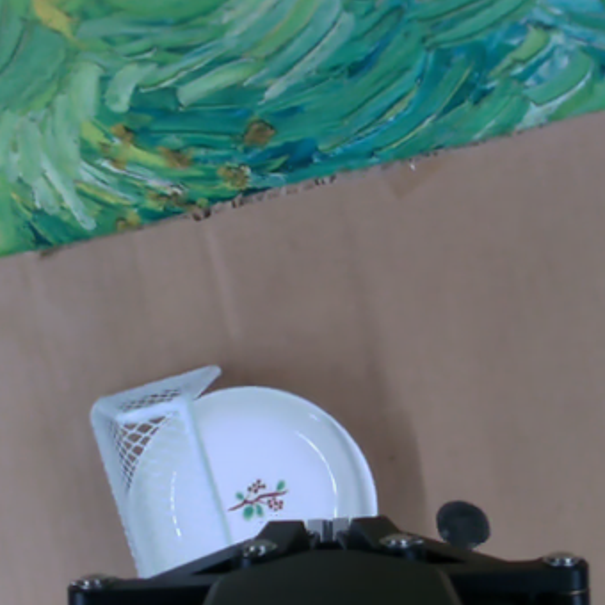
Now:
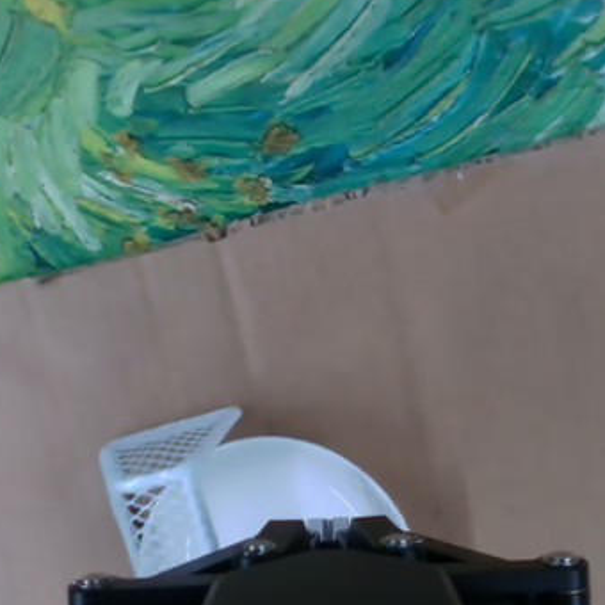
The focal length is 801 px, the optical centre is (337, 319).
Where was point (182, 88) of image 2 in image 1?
[173, 88]
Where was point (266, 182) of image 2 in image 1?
[245, 170]
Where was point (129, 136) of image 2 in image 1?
[125, 129]
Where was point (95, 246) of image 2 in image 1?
[90, 225]
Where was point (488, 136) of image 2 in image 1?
[435, 134]
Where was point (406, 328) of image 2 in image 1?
[366, 296]
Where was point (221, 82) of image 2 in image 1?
[208, 85]
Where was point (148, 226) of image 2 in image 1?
[139, 208]
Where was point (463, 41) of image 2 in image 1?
[414, 56]
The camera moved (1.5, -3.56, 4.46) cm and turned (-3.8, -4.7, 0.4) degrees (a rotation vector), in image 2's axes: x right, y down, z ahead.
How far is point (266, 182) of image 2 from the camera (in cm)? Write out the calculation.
Same point in image 1: (245, 170)
Lens distortion: small
With the camera's turn undone = (245, 170) rotated by (3.8, 4.7, -0.4) degrees = (309, 116)
Parallax in y = 116 - 182 = -66 px
Pixels from centre = 116 - 319 = -203 px
Depth = (focal length · move down - pixels from centre · move ahead) / parallax = (801 · (-3.56) - (-203) · 4.46) / (-66) = (-2851.56 - (-905.38)) / (-66) = -1946.18 / (-66) = 29.5 cm
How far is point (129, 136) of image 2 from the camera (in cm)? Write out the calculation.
Same point in image 1: (125, 129)
Lens distortion: small
With the camera's turn undone = (125, 129) rotated by (3.8, 4.7, -0.4) degrees = (189, 77)
Parallax in x = 189 - 129 = 60 px
Pixels from centre = 189 - 337 = -148 px
Depth = (focal length · move right - pixels from centre · move ahead) / parallax = (801 · 1.5 - (-148) · 4.46) / 60 = (1201.5 - (-660.08)) / 60 = 1861.58 / 60 = 31.0 cm
